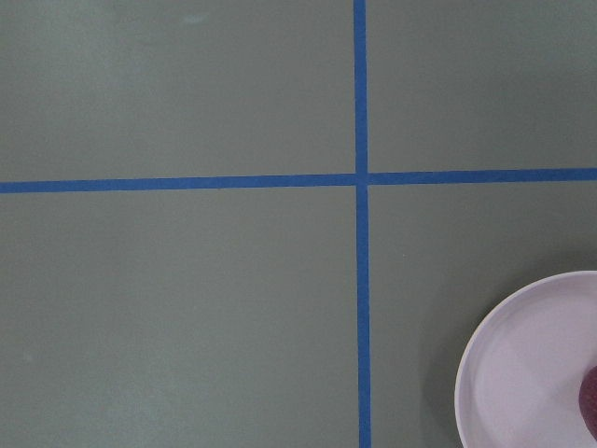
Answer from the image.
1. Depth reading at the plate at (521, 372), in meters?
0.347 metres
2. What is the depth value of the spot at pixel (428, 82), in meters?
0.358 metres
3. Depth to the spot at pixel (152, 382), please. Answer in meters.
0.385 metres
